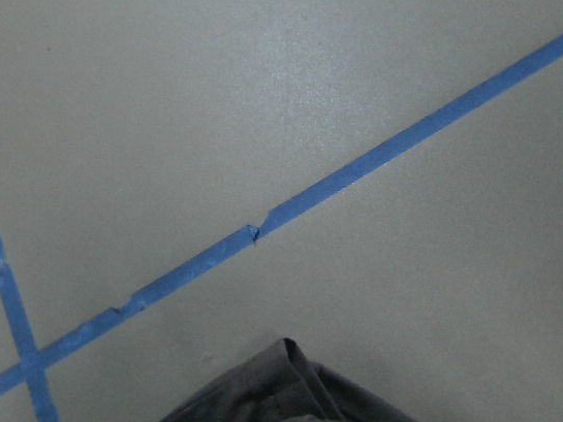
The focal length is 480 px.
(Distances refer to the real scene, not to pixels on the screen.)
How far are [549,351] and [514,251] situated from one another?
43mm

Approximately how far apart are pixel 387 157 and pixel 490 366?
0.105 m

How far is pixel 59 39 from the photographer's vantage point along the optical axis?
31.0 cm

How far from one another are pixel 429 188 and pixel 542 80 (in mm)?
82

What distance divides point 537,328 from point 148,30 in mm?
269

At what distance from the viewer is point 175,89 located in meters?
0.279

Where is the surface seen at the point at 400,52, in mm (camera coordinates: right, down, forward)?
(65, -87, 263)

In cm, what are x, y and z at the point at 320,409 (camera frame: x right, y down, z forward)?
(1.6, 8.2, 19.8)

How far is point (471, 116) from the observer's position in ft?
0.794

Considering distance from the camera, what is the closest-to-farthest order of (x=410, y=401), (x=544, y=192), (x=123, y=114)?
(x=410, y=401)
(x=544, y=192)
(x=123, y=114)

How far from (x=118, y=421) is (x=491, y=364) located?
16.4cm

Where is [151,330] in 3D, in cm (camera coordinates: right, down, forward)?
(-6.2, 5.7, 22.7)

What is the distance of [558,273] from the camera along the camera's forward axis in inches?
8.21

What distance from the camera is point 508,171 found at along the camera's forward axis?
22.8cm

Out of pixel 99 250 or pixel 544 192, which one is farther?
pixel 99 250

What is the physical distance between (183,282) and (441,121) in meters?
0.152

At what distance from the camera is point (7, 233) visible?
0.261m

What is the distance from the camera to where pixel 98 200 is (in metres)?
0.259

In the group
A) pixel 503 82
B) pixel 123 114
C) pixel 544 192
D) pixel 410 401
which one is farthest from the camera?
pixel 123 114

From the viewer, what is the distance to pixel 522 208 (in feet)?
0.726

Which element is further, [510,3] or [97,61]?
[97,61]

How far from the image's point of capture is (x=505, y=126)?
23.7cm
